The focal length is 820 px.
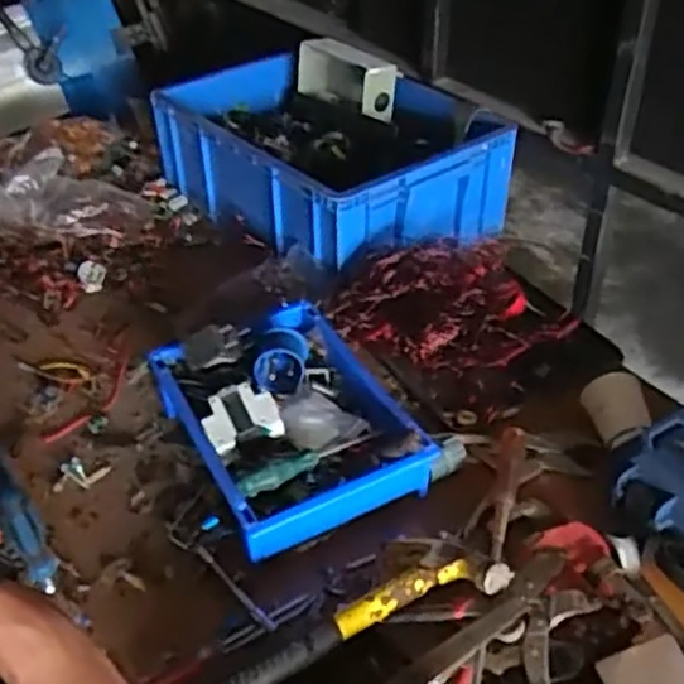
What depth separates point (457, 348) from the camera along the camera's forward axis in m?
1.02

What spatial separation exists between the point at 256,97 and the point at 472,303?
666mm

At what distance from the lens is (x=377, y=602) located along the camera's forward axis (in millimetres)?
735

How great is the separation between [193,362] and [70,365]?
0.797 feet

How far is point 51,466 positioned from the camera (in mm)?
967

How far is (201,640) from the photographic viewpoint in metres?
0.78

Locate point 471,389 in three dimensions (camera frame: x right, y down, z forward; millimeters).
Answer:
(151, 55, 958)

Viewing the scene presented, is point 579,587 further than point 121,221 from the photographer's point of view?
No

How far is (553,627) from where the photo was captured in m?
0.75

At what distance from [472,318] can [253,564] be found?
409 millimetres

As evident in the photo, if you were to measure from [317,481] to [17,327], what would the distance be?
1.835 ft

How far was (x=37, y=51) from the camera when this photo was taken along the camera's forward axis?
5.682 feet

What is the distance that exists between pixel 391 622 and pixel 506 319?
1.507ft

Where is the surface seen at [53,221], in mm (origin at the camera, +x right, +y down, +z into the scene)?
(-442, -185, 1274)

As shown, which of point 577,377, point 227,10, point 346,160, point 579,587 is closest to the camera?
point 579,587

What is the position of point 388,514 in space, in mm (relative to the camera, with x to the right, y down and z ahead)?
(50, 187, 890)

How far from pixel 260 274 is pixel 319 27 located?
69.7cm

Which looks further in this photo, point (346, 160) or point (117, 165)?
point (117, 165)

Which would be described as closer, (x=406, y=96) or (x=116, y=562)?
(x=116, y=562)

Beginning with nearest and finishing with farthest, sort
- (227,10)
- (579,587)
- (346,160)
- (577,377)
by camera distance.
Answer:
(579,587)
(577,377)
(346,160)
(227,10)

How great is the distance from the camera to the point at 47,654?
39.2 centimetres

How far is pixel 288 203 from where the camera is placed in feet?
3.75

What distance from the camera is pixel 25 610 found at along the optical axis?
0.40m
